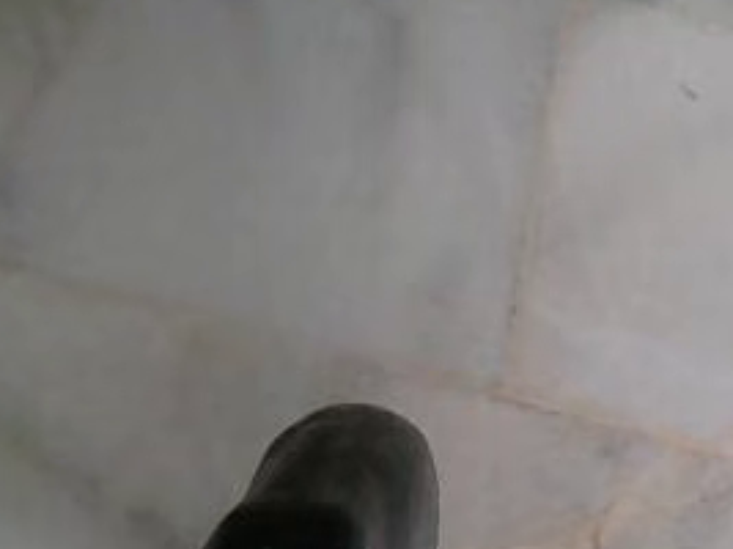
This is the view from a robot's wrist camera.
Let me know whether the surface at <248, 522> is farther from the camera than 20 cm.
no
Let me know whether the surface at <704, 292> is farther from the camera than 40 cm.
yes
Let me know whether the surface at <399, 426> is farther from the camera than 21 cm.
no
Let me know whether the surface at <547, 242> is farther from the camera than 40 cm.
yes
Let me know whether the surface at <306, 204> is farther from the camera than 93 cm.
no
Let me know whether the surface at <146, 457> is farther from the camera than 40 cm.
yes
